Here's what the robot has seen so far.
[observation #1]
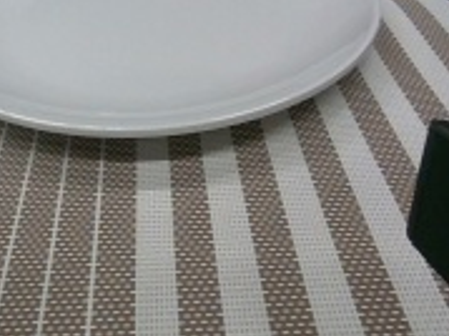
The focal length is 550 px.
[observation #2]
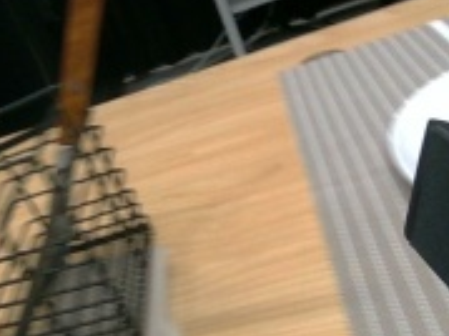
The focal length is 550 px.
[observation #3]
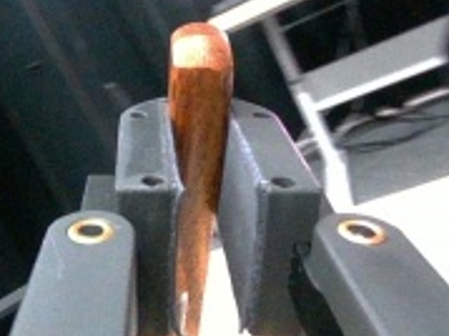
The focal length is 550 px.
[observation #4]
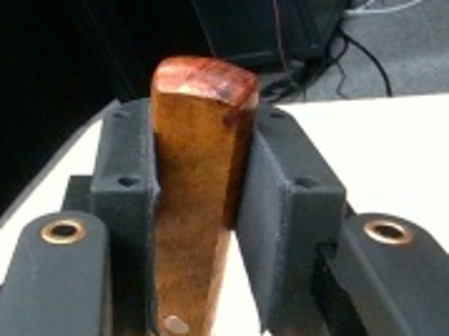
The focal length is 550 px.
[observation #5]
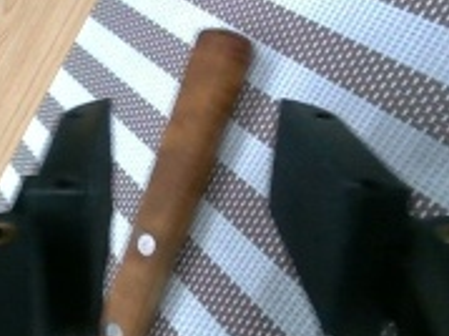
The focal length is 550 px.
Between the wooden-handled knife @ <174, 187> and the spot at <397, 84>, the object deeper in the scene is the wooden-handled knife @ <174, 187>.
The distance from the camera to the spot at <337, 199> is 78 millimetres.
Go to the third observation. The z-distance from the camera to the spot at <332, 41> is 2126 millimetres.
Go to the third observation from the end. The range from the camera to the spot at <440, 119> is 2149 millimetres.
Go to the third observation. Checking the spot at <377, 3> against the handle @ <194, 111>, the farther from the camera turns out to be the spot at <377, 3>.
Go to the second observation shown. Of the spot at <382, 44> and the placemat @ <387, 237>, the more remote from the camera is the spot at <382, 44>.
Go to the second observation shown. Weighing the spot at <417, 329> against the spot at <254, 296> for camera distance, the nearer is the spot at <417, 329>.
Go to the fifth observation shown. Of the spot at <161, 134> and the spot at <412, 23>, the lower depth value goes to the spot at <412, 23>.
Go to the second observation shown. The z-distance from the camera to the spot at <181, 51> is 2393 millimetres.
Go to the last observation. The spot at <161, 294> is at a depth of 159 millimetres.
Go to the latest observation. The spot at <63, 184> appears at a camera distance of 75 millimetres.
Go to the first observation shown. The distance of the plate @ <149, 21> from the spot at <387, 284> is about 157 millimetres.
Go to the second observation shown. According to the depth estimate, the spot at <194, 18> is 2325 millimetres from the camera.
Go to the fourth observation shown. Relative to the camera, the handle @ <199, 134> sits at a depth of 91 millimetres.
